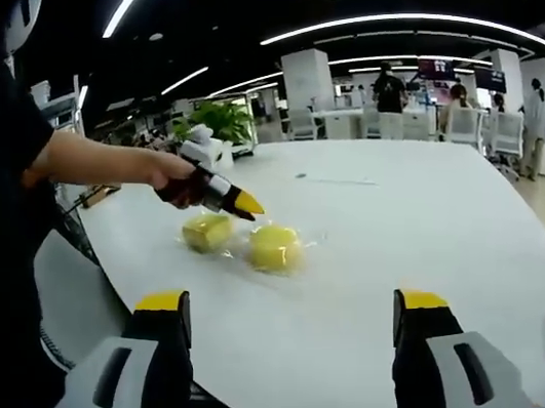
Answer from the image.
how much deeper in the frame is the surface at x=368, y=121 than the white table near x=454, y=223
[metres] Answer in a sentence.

How much farther the surface at x=368, y=121 is than the white table near x=454, y=223 from the camera: 2.486 m.

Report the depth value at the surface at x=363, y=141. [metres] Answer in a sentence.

From the lens, the surface at x=363, y=141 is about 0.984 m away.

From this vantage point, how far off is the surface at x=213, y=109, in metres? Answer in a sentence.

Judging by eye, the surface at x=213, y=109 is 0.831 m from the camera.

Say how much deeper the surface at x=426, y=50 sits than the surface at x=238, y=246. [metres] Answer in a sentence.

The depth of the surface at x=426, y=50 minus the depth of the surface at x=238, y=246 comes out to 3.290 m.

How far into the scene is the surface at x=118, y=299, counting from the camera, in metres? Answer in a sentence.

The surface at x=118, y=299 sits 0.315 m from the camera.

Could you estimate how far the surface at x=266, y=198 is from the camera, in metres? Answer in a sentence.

Judging by eye, the surface at x=266, y=198 is 0.582 m from the camera.

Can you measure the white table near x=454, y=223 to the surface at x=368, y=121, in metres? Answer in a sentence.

The straight-line distance between the white table near x=454, y=223 and the surface at x=368, y=121 is 2.977 m.

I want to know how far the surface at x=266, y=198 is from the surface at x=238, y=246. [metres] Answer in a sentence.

In the real scene, the surface at x=266, y=198 and the surface at x=238, y=246 are separated by 0.208 m, point to point.

